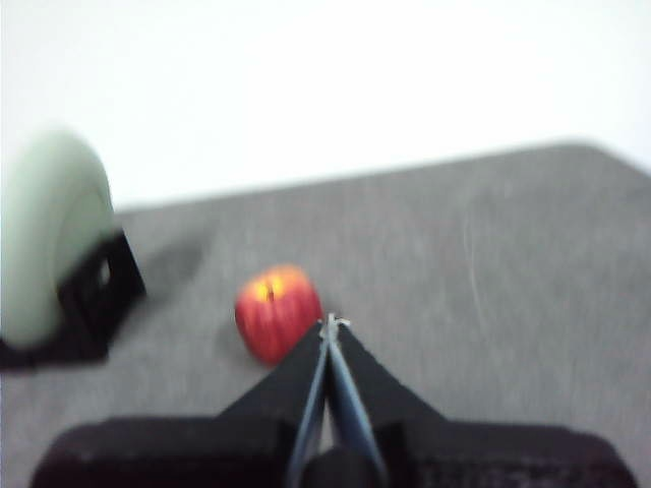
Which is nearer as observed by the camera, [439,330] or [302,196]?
[439,330]

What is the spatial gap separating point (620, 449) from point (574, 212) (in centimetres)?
33.5

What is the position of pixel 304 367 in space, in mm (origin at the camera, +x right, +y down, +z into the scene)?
(-6, 27, 99)

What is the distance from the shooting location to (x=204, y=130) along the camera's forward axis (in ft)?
2.446

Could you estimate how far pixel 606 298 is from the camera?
399 millimetres

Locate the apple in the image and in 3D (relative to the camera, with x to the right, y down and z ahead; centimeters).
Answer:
(277, 310), at (-4.5, 5.5, 36.7)

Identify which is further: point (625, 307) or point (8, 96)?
point (8, 96)

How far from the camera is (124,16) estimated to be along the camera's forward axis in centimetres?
67.1

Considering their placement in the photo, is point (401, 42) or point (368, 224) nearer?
point (368, 224)

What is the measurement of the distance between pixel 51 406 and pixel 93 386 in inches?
1.32

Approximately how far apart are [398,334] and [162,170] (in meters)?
0.549

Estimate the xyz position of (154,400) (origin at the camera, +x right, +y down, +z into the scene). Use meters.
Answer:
(-0.145, 0.127, 0.372)

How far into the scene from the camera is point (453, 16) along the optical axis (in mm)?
680

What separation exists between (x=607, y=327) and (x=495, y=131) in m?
0.465

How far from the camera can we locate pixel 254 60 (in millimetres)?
700

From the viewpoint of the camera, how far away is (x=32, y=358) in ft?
1.385

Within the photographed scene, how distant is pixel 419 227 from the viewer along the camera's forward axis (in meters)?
0.574

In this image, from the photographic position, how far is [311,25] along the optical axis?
0.681 metres

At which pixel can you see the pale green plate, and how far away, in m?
[46,234], 0.372 m
